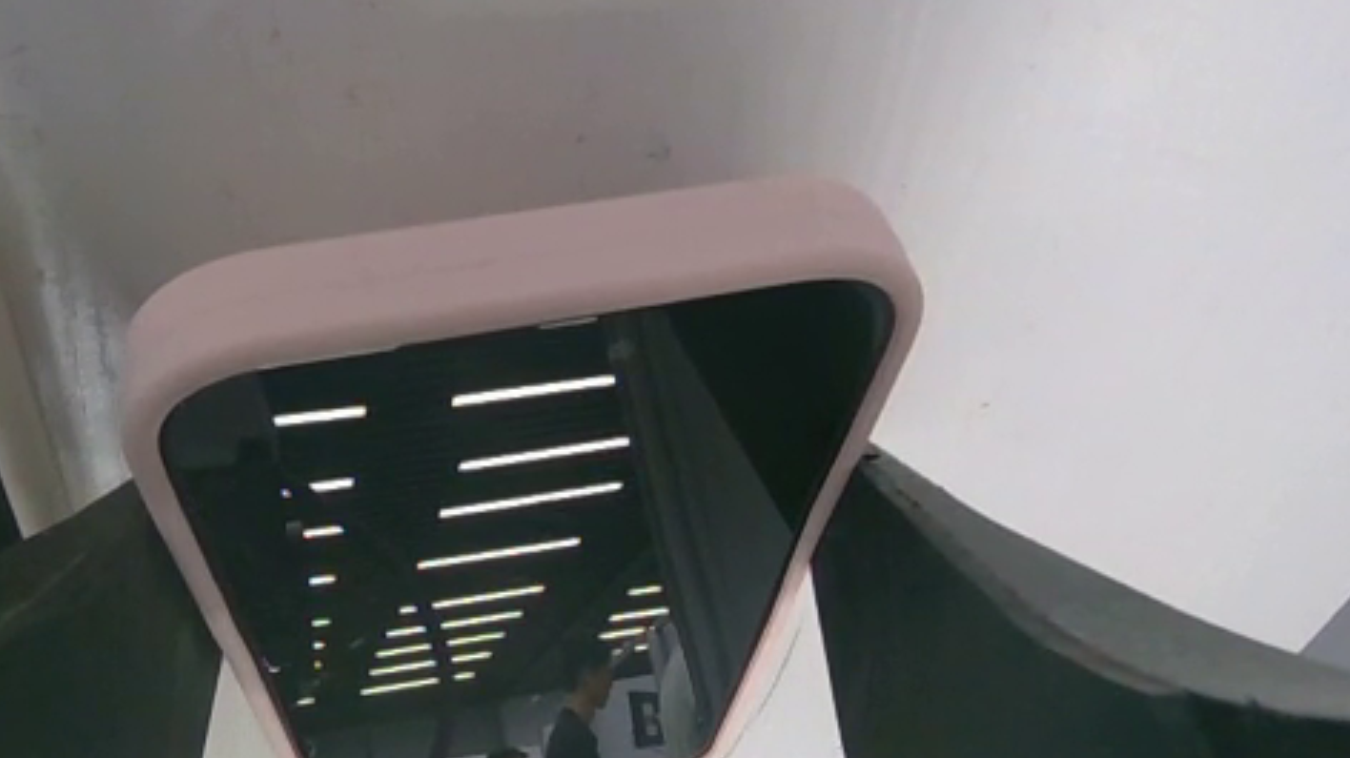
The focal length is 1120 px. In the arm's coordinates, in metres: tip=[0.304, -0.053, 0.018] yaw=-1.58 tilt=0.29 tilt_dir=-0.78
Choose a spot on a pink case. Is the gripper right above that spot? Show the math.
Pink case: at (307, 304)
Going straight down, the gripper lands at: (524, 452)
Offset right in the picture ≈ -0.023 m
Offset up in the picture ≈ 0.053 m
Picture right, in the arm's axes = (cos(yaw), sin(yaw)) = (cos(-1.58), sin(-1.58)) = (-0.009, -1.000)
Picture up, in the arm's axes = (-sin(yaw), cos(yaw)) = (1.000, -0.009)
Move = offset right × picture right + offset up × picture up = -0.023 × (-0.009, -1.000) + 0.053 × (1.000, -0.009) = (0.053, 0.023) m
Target = tip + move = (0.304, -0.053) + (0.053, 0.023) = (0.357, -0.030) m
Length of the move = √(0.053² + 0.023²) = 0.058 m
Lined up (within 0.02 m)? 0.058 ≥ 0.02, so no
